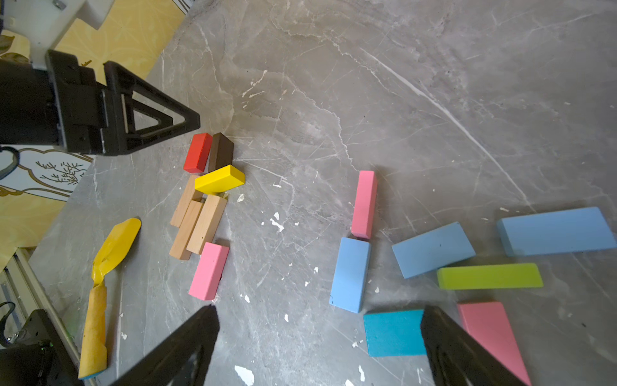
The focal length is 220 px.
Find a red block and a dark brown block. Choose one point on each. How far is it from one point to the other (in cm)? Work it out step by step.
Red block: at (196, 161), depth ≈ 33.9 cm
Dark brown block: at (221, 150), depth ≈ 31.7 cm
Offset in the image plane ≈ 5.1 cm
Depth offset = 33.9 - 31.7 = 2.2 cm
Straight-line distance = √(offset in the image plane² + depth offset²) = √(5.1² + 2.2²) = 5.6 cm
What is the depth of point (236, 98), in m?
0.380
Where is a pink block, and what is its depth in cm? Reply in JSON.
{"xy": [213, 259], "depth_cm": 26.5}
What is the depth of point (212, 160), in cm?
31.1
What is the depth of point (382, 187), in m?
0.238
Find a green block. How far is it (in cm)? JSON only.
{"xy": [504, 275], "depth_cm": 15.6}
